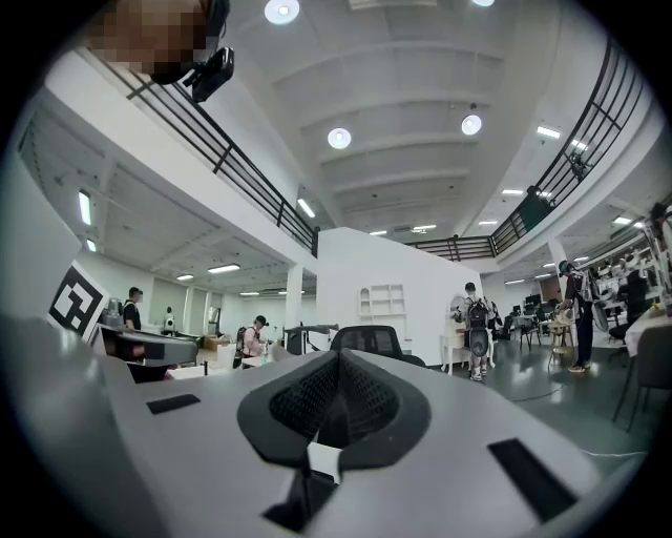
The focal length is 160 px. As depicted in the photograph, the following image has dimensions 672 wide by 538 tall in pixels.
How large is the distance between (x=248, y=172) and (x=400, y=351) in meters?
3.321

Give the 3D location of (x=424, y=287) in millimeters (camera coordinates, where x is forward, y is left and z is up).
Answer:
(3432, -1945, -362)

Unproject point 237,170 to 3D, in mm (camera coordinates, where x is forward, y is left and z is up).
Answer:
(2222, 1805, 1772)

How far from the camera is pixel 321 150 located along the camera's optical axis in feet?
15.456

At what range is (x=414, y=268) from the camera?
11.924 ft

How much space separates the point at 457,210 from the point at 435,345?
6971 mm

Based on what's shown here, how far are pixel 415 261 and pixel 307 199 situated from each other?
4.830m

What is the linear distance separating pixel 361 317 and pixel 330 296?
3.174ft

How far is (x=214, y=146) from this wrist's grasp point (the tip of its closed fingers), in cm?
319.8

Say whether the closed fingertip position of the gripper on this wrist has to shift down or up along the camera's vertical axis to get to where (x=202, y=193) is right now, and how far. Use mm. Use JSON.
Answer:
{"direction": "up", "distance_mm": 974}

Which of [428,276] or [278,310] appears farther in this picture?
[278,310]

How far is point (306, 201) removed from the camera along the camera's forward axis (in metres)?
6.186

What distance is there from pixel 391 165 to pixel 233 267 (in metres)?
6.184

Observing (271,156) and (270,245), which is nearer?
(270,245)

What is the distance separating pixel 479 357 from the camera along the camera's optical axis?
211.0 centimetres

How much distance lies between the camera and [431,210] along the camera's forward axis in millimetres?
6935

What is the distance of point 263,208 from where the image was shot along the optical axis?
2900 millimetres

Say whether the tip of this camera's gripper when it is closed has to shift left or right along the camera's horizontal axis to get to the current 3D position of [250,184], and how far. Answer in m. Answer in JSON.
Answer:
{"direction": "left", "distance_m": 1.627}

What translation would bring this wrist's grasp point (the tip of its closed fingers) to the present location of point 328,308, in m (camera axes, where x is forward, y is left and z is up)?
(3.802, 0.311, -0.864)

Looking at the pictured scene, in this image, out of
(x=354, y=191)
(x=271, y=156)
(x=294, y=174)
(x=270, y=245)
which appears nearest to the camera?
(x=270, y=245)

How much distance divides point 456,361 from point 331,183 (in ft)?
23.406

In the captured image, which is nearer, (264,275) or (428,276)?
(428,276)

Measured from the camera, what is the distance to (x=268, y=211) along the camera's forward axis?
283.9 centimetres

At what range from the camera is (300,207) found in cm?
650.0

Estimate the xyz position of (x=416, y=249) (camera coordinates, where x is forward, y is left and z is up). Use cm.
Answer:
(380.2, -191.9, 56.6)

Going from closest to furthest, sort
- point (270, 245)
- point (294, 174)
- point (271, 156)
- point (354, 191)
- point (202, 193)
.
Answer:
point (202, 193), point (270, 245), point (271, 156), point (294, 174), point (354, 191)

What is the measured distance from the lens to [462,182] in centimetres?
522.3
